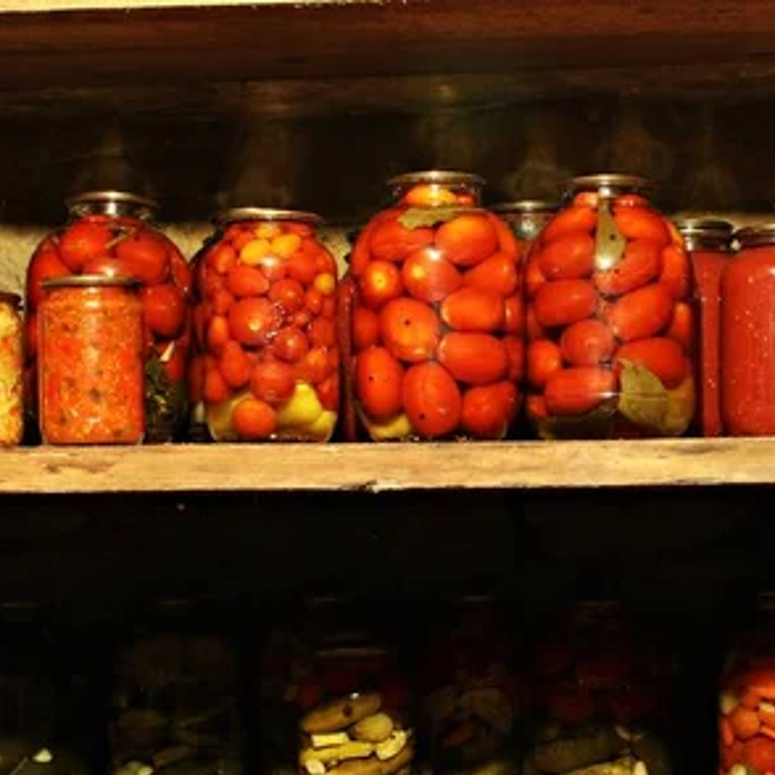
<question>Give me the width of the jar of canned tomato at (610, 317), please. Tell me briefly.</question>
<answer>It measures about 14 centimetres.</answer>
<question>Based on this photo, what's the distance between the small jar at (710, 309) and the jar of canned tomato at (610, 317)? Tell me briefly.</question>
<answer>About 16 centimetres apart.</answer>
<question>Range to the jar of canned tomato at (610, 317)? Tell me briefly.</question>
<answer>Maybe 227 centimetres.</answer>
